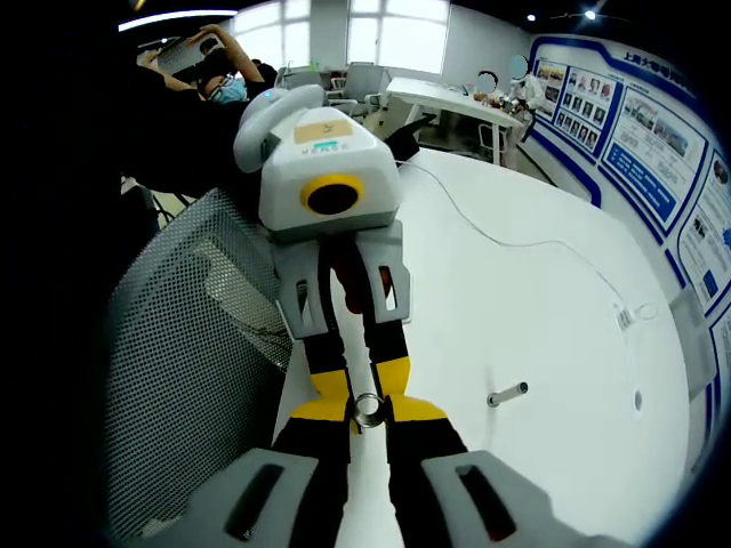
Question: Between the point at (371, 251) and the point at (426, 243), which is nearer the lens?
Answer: point at (371, 251)

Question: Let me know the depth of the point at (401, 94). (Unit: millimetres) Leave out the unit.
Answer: 1424

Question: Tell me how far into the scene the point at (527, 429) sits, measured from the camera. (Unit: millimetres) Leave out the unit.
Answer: 191

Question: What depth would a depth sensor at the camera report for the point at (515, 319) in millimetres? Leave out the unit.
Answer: 280

